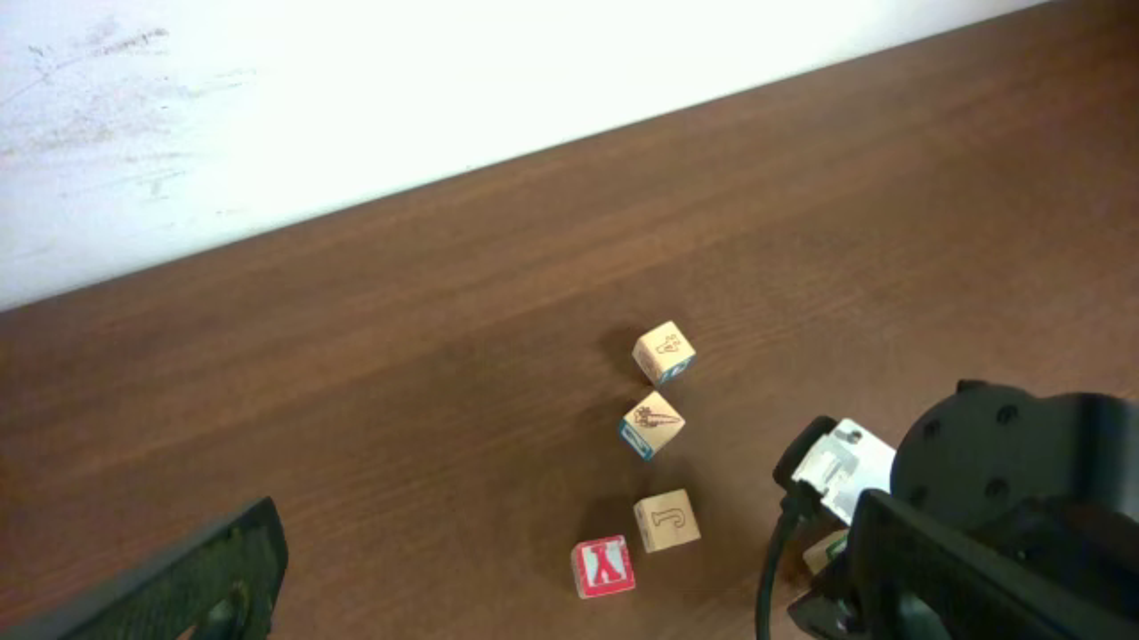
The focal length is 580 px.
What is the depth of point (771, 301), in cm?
47.0
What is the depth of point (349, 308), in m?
0.439
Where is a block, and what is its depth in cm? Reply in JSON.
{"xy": [666, 518], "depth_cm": 35.5}
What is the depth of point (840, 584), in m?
0.279
